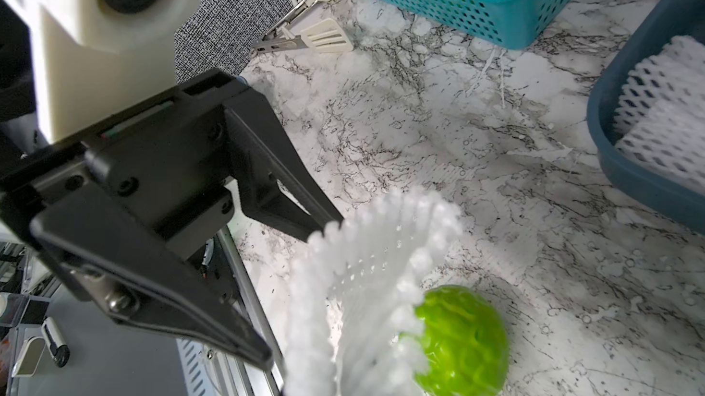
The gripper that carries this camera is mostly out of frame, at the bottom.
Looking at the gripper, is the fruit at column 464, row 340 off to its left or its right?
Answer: Right
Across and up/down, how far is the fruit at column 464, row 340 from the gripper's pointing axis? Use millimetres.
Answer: Right: 79 mm, down: 88 mm
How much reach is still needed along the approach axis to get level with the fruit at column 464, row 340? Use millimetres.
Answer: Approximately 82 mm
